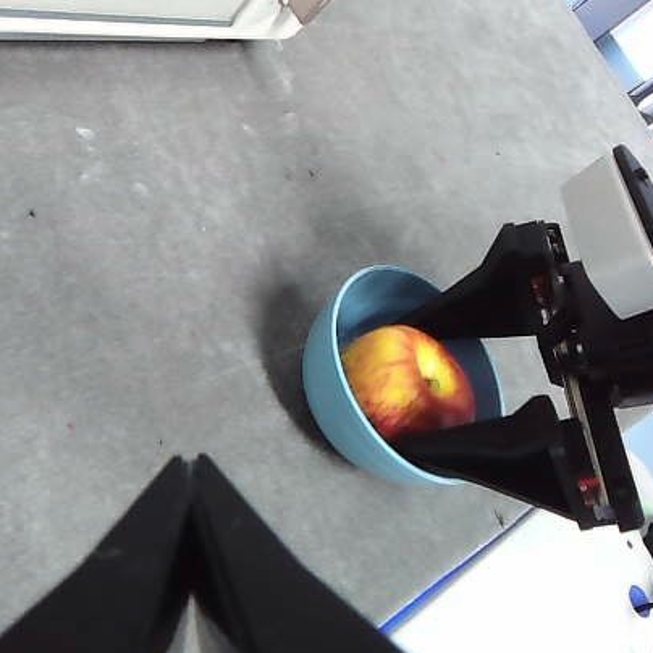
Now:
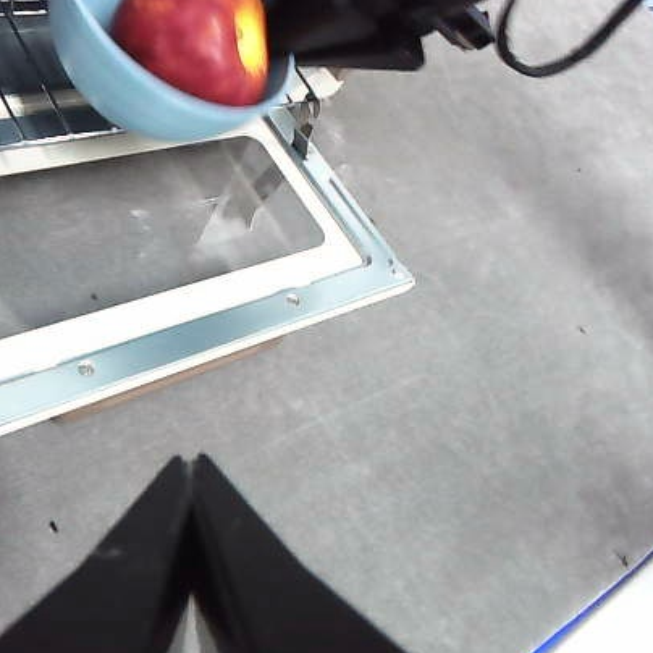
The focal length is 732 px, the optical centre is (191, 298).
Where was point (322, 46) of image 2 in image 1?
moved
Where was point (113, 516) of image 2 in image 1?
[39, 440]
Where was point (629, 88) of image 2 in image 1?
[548, 83]
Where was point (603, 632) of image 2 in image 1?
[478, 583]
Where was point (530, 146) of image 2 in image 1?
[458, 124]
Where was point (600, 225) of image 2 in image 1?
[510, 209]
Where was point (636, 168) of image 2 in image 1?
[545, 160]
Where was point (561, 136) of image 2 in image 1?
[486, 119]
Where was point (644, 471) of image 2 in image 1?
hidden
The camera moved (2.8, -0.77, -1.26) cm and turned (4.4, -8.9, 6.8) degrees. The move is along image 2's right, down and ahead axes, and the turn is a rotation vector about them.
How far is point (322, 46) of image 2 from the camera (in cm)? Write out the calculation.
Same point in image 1: it moved, so can't triangulate
Depth ≈ 36.3 cm
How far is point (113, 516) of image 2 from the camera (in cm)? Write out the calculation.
Same point in image 1: (39, 440)
Lens distortion: small
Without the rotation = (39, 440) rotated by (-4.4, 8.9, -6.8) degrees = (174, 507)
Shift in x = 174 − 113 = 61 px
Pixels from centre = 174 − 191 = -17 px
Depth = (focal length × move right − pixels from centre × move ahead) / shift = (732 × 2.8 − (-17) × (-1.26)) / 61 = (2049.6 − 21.42) / 61 = 2028.18 / 61 = 33.2 cm
